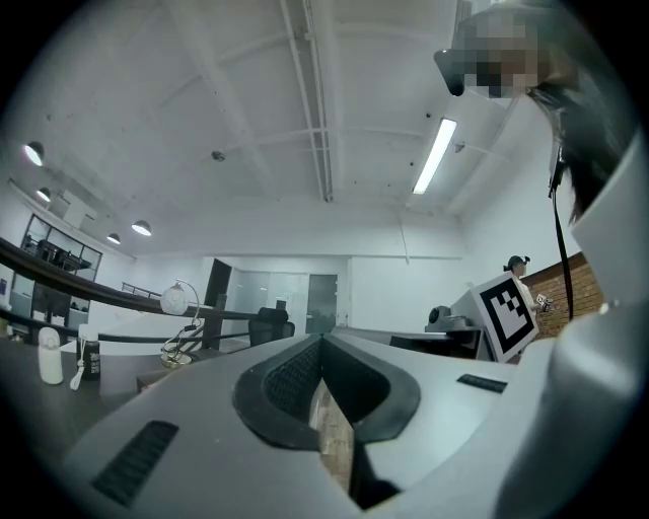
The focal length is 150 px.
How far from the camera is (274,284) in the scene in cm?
479.6

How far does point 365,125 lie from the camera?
173.0 cm

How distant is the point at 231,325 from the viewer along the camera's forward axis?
408.1 cm

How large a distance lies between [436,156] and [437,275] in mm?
1990

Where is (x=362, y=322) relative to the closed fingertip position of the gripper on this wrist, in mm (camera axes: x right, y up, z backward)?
(679, -989, -2245)

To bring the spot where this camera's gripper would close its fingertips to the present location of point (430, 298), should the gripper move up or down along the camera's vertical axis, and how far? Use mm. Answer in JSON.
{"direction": "down", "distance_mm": 632}

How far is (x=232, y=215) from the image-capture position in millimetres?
3422

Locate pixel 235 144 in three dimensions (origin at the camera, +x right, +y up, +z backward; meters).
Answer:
(-1.476, 2.010, -2.088)

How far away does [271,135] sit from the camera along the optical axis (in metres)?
2.092

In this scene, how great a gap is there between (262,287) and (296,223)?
108.57 inches

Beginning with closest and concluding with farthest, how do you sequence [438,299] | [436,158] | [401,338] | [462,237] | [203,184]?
1. [401,338]
2. [436,158]
3. [438,299]
4. [462,237]
5. [203,184]

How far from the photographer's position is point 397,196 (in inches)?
115.24

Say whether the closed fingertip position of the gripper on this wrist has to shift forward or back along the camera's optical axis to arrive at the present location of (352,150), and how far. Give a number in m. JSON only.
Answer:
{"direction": "forward", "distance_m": 2.065}

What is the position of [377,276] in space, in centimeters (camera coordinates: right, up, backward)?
(100.1, -29.4, -257.7)

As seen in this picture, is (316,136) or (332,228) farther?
(332,228)

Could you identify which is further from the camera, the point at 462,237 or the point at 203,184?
the point at 203,184

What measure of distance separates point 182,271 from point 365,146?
5530 millimetres

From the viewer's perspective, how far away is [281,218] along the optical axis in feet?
10.622

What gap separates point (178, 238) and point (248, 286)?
2634 millimetres

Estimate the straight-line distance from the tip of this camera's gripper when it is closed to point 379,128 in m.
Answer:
2.663

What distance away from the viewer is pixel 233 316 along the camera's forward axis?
129.9cm

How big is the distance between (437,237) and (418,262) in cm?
73.9

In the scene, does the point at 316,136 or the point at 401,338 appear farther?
the point at 316,136

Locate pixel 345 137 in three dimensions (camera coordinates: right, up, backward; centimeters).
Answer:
(37.9, 188.1, -196.7)

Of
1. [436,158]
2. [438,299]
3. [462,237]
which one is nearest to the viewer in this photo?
[436,158]

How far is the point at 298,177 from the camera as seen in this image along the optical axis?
2.932m

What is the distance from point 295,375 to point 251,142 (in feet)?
10.515
